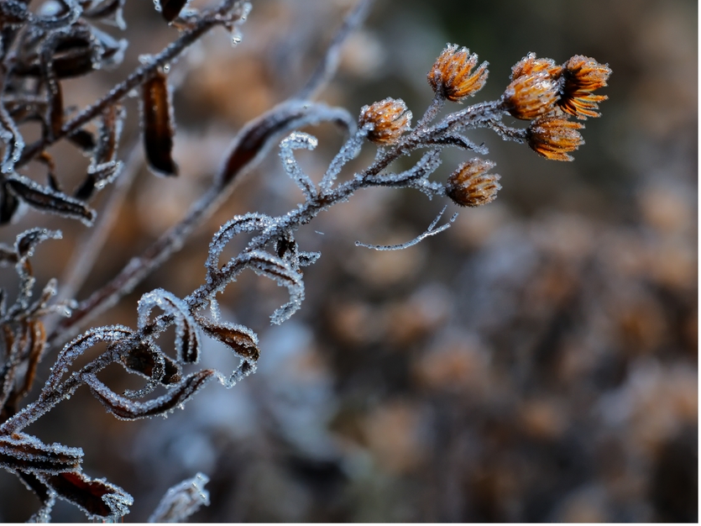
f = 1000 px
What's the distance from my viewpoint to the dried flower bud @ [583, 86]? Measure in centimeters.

It's roughly 17.6 cm from the lens.

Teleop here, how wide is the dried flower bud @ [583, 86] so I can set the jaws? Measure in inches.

It measures about 0.3 in.

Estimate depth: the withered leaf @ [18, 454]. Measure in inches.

It's about 7.3 in away.

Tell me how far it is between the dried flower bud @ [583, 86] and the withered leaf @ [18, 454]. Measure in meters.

I'd say 0.123 m.

